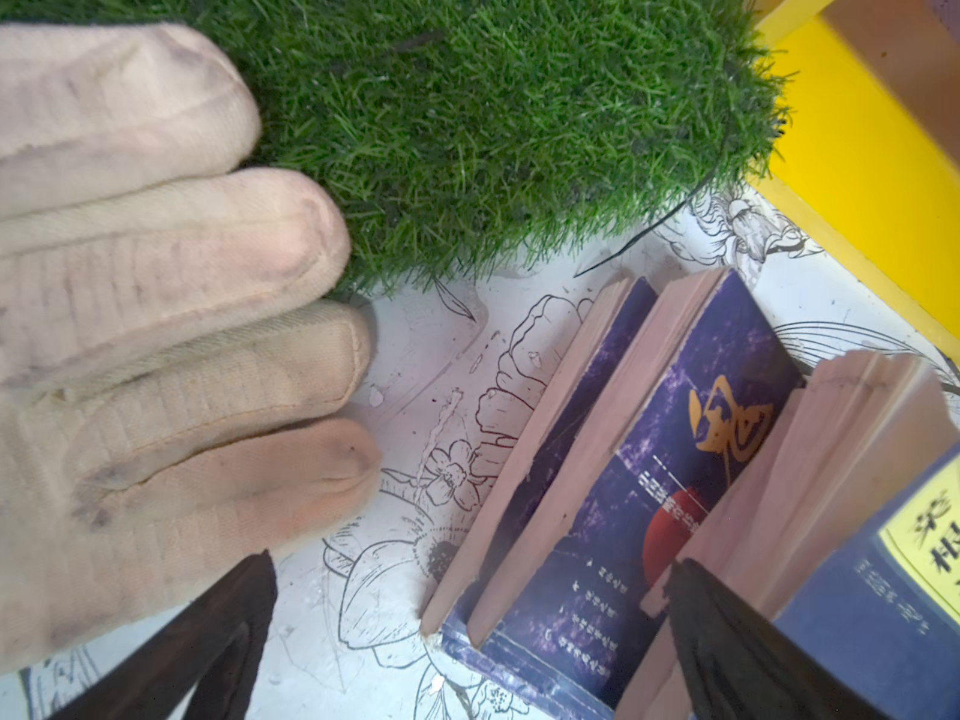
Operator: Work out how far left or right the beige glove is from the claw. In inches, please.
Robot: Centering the tool tip on the beige glove calls for a sideways translation of 3.1 inches left.
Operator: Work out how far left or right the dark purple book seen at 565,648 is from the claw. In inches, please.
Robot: Centering the tool tip on the dark purple book seen at 565,648 calls for a sideways translation of 1.3 inches right.
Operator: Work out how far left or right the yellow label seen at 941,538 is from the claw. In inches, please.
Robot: Centering the tool tip on the yellow label seen at 941,538 calls for a sideways translation of 5.8 inches right.
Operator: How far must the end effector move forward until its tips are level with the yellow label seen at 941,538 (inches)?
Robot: Along the gripper's pointing direction, the yellow label seen at 941,538 lies ahead of the fingertips by 0.9 inches.
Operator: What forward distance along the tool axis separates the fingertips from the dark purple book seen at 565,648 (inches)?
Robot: In the pointing direction, the distance still to close between the jaws and the dark purple book seen at 565,648 is 0.6 inches.
